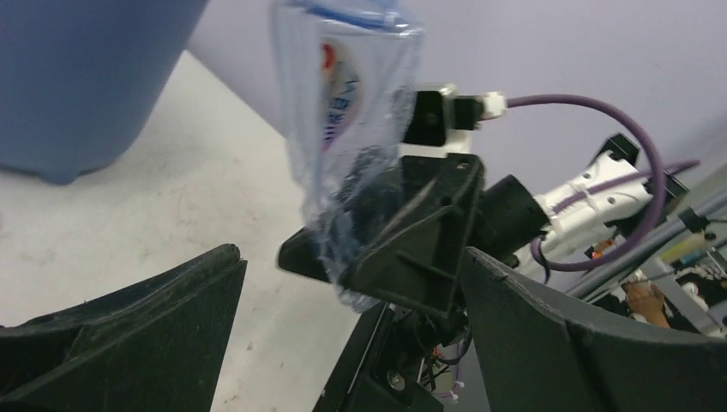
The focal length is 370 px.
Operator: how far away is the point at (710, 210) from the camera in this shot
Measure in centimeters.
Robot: 62.0 centimetres
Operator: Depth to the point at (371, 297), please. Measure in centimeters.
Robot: 17.5 centimetres
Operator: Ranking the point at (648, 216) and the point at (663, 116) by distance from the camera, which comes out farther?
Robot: The point at (663, 116)
